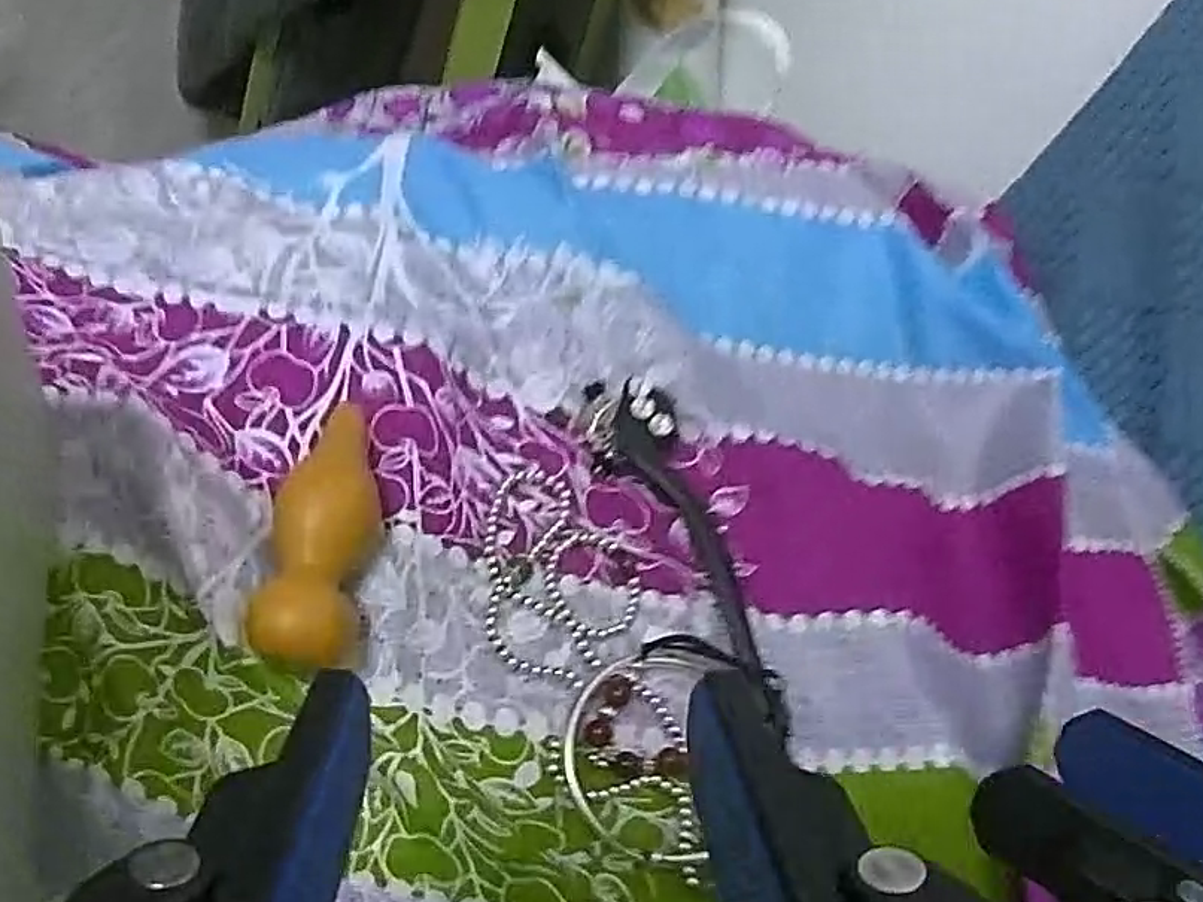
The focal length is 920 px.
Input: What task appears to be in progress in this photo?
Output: The open gripper appears to be approaching small items on a patterned cloth, possibly to pick one up.
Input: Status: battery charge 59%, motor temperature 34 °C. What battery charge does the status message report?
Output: 59%
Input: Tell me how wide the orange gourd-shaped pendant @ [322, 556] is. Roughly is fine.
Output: The orange gourd-shaped pendant @ [322, 556]: about 1 inch.
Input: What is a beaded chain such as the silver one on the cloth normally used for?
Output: Wearing as jewellery
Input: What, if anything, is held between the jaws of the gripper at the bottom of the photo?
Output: Nothing appears to be held
